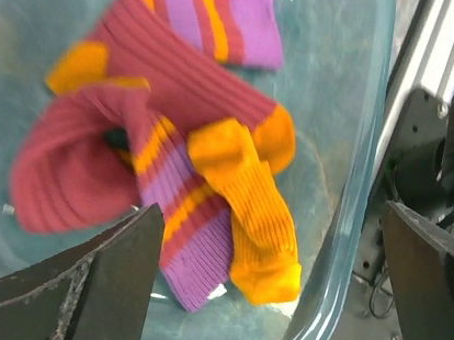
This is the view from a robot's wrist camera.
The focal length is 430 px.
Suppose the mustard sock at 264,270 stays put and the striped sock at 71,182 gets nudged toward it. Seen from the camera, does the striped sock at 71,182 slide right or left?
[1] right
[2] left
[1] right

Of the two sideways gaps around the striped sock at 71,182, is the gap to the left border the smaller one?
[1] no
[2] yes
[2] yes

